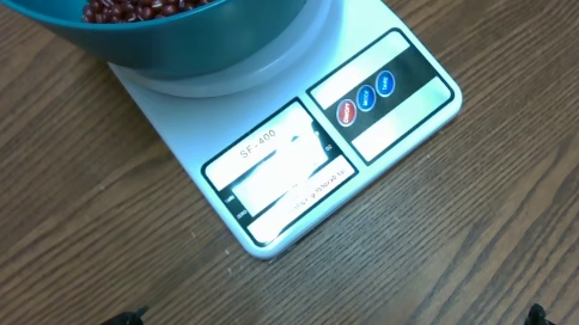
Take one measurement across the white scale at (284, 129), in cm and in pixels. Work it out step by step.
Real span ~ 15.1 cm
Opposite edges: (185, 167), (392, 12)
Span in pixels = sqrt((392 - 185)**2 + (167 - 12)**2) = 259 px
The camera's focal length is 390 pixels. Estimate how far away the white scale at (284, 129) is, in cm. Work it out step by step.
Depth = focal length * real span / span in pixels = 390 * 15.1 / 259 = 22.7 cm
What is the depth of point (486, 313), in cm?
20.7
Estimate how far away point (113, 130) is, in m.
0.240
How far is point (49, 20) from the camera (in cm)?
13.8
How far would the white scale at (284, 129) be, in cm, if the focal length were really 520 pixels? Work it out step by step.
Depth = focal length * real span / span in pixels = 520 * 15.1 / 259 = 30.3 cm
